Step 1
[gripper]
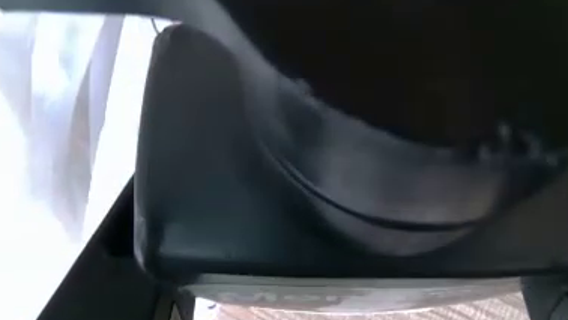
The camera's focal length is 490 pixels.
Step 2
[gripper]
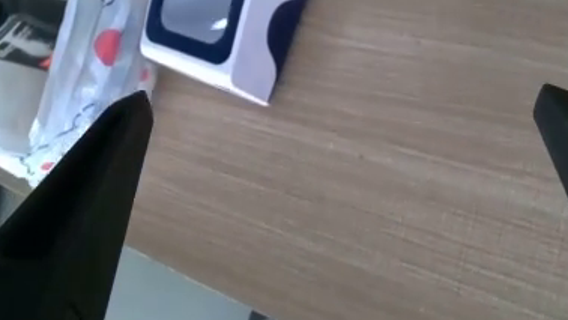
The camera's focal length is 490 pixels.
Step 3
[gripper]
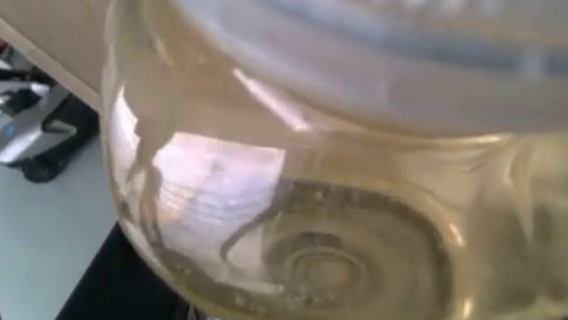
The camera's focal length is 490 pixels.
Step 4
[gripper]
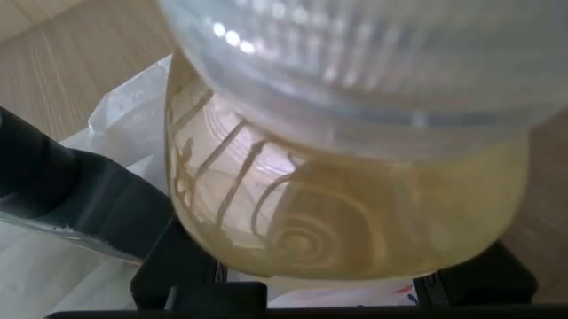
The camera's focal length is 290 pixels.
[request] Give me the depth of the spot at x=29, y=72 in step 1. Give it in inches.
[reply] 11 in
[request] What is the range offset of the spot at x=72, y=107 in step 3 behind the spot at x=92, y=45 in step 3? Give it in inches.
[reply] 44 in
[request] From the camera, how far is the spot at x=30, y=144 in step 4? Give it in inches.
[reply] 4 in
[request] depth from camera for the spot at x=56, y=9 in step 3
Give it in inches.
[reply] 23 in
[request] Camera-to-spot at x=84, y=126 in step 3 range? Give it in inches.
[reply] 68 in
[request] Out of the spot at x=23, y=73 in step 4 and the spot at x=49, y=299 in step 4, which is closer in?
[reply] the spot at x=49, y=299 in step 4
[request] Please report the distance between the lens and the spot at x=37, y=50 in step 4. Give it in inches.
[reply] 12 in
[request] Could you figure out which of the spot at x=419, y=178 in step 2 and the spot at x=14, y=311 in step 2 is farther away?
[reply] the spot at x=419, y=178 in step 2
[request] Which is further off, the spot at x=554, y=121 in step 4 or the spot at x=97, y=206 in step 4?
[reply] the spot at x=554, y=121 in step 4
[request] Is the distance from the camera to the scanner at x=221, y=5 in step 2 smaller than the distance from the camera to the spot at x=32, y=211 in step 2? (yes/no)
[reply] no
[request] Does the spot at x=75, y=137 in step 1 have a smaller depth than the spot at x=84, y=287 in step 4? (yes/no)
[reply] no
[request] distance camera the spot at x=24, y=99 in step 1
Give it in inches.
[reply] 11 in
